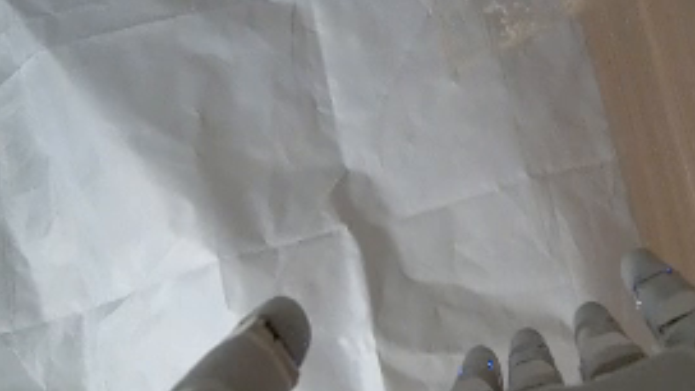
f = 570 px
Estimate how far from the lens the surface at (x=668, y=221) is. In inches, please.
15.0
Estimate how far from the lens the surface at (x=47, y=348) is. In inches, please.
24.8
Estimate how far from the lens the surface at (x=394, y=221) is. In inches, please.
20.8
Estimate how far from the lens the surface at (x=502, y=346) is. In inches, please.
18.4
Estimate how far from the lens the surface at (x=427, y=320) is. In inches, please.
19.3
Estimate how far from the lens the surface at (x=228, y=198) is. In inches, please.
21.9
